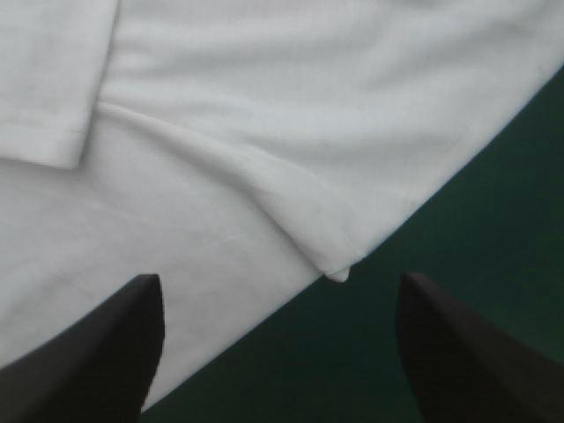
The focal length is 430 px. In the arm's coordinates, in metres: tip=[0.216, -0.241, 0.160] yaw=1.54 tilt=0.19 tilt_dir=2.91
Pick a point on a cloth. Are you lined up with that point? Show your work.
Cloth: pixel (269, 136)
Spot straight below the gripper: (274, 230)
Gap right in the picture ≈ 0.000 m
Gap up in the picture ≈ 0.042 m
Picture right, in the arm's axes = (cos(yaw), sin(yaw)) = (cos(1.54), sin(1.54)) = (0.031, 1.000)
Picture up, in the arm's axes = (-sin(yaw), cos(yaw)) = (-1.000, 0.031)
Move = gap right * picture right + gap up * picture up = 0.000 * (0.031, 1.000) + 0.042 * (-1.000, 0.031) = (-0.042, 0.001) m
Goal = tip + move = (0.216, -0.241) + (-0.042, 0.001) = (0.174, -0.240) m
Distance to move = sqrt((-0.042)^2 + 0.001^2) = 0.042 m
Lined up (within 0.02 m)? 0.042 >= 0.02, so no
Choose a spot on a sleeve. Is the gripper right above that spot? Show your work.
Sleeve: pixel (54, 40)
Spot straight below the gripper: (274, 230)
Gap right in the picture ≈ -0.087 m
Gap up in the picture ≈ 0.083 m
Picture right, in the arm's axes = (cos(yaw), sin(yaw)) = (cos(1.54), sin(1.54)) = (0.031, 1.000)
Picture up, in the arm's axes = (-sin(yaw), cos(yaw)) = (-1.000, 0.031)
Move = gap right * picture right + gap up * picture up = -0.087 * (0.031, 1.000) + 0.083 * (-1.000, 0.031) = (-0.086, -0.084) m
Goal = tip + move = (0.216, -0.241) + (-0.086, -0.084) = (0.130, -0.325) m
Distance to move = sqrt((-0.086)^2 + (-0.084)^2) = 0.120 m
Lined up (within 0.02 m)? 0.120 >= 0.02, so no
